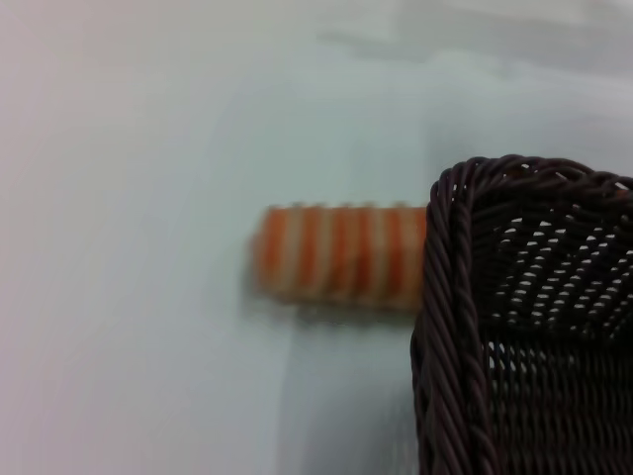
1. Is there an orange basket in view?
Nope.
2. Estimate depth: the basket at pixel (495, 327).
31.9 centimetres.
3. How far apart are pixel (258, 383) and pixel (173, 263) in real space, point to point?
8.6 centimetres.
